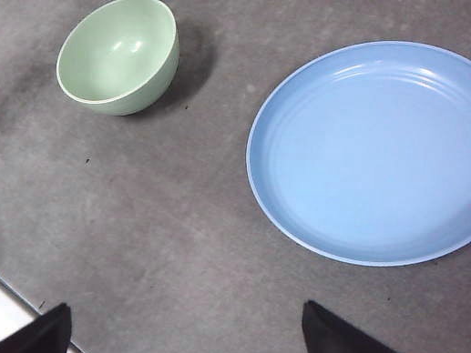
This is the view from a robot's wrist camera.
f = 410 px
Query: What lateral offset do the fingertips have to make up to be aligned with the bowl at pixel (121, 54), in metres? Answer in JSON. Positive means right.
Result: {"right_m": -0.076}
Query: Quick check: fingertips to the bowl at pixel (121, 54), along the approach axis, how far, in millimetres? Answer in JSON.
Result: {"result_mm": 412}
